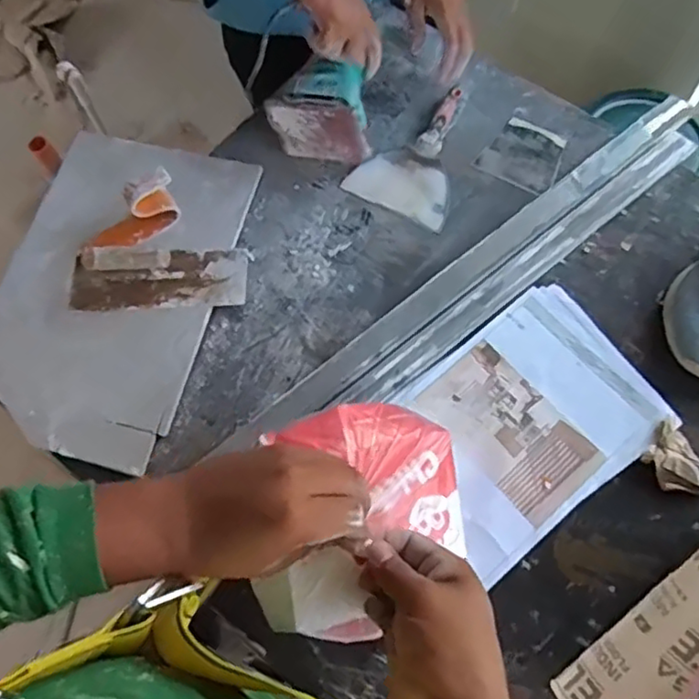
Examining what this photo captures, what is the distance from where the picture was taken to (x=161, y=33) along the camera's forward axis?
169.1 cm

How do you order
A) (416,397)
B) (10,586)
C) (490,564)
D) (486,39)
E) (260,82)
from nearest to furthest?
(10,586)
(490,564)
(416,397)
(260,82)
(486,39)

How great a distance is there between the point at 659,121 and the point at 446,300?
0.389 m

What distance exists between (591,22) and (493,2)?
248 mm

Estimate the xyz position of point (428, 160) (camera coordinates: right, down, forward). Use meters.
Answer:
(0.102, -0.243, 0.818)

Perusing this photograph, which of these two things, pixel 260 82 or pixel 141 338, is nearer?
pixel 141 338

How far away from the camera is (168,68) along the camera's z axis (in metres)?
1.691

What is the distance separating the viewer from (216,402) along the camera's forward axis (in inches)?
28.99

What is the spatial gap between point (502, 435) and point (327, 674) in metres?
0.306

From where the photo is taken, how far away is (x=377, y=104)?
0.884 metres

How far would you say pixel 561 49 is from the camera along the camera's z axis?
63.33 inches

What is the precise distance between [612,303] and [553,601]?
349 mm

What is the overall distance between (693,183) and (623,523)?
446 mm

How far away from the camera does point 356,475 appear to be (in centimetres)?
42.1

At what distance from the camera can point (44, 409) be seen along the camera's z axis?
744 millimetres

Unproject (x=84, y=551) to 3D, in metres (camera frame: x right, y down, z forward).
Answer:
(-0.153, 0.117, 0.367)

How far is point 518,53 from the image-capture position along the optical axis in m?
1.660

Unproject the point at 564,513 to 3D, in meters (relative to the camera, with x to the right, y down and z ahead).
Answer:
(0.227, 0.173, 0.668)

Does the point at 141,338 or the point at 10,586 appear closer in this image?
the point at 10,586

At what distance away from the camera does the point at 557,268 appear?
77.3cm

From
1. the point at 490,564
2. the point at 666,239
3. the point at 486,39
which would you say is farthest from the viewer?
the point at 486,39

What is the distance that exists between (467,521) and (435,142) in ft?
1.572

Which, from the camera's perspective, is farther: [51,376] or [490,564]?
[51,376]
